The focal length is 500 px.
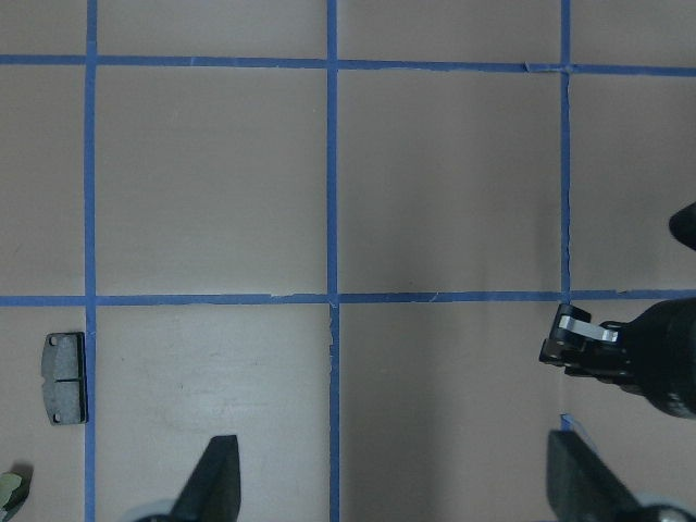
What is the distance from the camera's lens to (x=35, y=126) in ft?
1.62

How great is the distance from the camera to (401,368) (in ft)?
1.68

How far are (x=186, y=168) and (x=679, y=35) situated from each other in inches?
21.14

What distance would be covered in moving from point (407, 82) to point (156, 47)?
0.833 feet

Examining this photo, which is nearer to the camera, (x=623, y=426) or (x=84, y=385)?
(x=84, y=385)

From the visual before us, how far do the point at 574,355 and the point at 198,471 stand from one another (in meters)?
0.29

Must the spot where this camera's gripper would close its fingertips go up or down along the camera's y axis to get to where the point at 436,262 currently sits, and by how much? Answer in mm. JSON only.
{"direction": "up", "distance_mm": 58}

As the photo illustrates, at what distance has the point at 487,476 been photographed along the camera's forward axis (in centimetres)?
51.7

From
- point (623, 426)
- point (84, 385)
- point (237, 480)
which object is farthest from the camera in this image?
point (623, 426)

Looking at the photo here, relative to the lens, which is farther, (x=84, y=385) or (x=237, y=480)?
(x=84, y=385)

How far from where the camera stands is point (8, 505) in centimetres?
45.8

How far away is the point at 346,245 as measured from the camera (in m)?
0.51

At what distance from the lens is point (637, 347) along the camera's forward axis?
297 mm

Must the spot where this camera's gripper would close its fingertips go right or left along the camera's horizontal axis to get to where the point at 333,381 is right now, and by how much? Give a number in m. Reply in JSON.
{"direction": "left", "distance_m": 0.030}

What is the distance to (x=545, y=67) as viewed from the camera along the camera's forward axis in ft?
1.73

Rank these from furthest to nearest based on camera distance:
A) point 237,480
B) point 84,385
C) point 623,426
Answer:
1. point 623,426
2. point 84,385
3. point 237,480

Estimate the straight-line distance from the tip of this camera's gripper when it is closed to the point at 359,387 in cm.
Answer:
35.7

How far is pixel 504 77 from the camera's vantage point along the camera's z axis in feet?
1.72

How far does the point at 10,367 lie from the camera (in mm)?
489

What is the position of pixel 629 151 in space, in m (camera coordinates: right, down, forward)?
(0.293, -0.118, 0.531)

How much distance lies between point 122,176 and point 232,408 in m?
0.25

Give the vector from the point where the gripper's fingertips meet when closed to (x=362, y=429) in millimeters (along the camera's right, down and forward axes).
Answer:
(-1, 110, 350)

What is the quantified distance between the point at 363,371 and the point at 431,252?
13.9 cm

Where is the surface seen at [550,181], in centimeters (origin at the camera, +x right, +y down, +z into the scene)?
(20.8, -8.6, 52.6)

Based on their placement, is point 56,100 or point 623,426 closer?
point 56,100

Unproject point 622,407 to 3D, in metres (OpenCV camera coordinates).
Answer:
(0.284, 0.151, 0.527)

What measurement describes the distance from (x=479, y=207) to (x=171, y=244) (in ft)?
1.03
